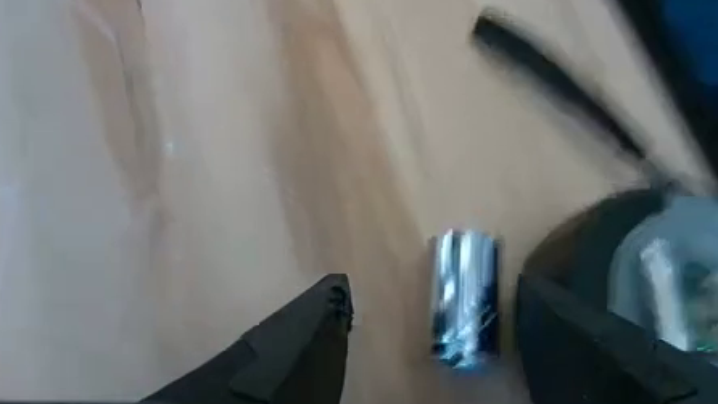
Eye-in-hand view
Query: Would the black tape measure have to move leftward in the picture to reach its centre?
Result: yes
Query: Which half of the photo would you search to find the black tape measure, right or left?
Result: right
